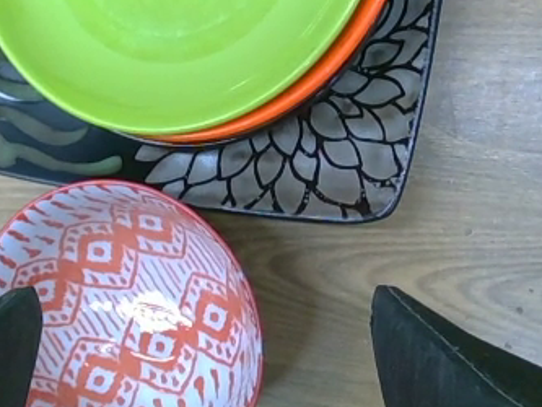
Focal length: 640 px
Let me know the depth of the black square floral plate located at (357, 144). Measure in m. 0.244 metres
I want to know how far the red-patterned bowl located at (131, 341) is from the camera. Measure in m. 0.277 metres
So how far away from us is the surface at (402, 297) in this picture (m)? 0.136 metres
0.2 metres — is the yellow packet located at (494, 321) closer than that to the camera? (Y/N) yellow packet not visible
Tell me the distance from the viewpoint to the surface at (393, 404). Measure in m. 0.131 metres
